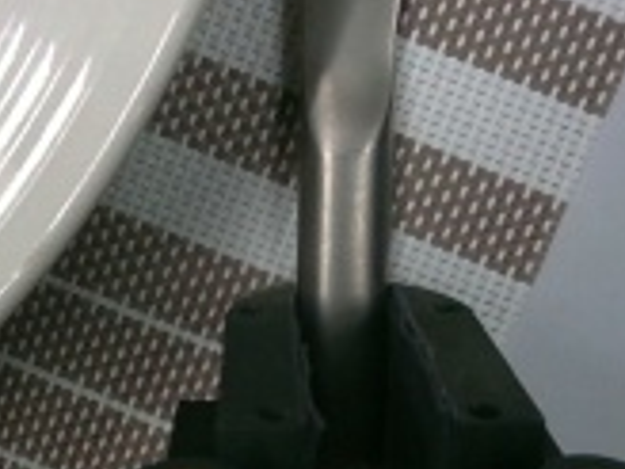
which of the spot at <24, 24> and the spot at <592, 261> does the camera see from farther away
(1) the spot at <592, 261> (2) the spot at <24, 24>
(1)
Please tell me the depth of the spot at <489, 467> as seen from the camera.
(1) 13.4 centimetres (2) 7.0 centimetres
(2)
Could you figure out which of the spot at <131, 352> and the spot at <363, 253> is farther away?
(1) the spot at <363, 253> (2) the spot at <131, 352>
(2)
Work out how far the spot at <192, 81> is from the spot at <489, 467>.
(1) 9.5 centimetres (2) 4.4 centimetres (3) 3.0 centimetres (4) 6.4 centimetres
(4)
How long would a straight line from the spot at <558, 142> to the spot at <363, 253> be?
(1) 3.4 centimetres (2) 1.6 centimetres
(1)
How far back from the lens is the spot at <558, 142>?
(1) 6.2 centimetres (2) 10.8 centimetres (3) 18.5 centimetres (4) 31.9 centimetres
(2)
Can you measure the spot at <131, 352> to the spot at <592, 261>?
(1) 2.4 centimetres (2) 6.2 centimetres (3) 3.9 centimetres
(2)
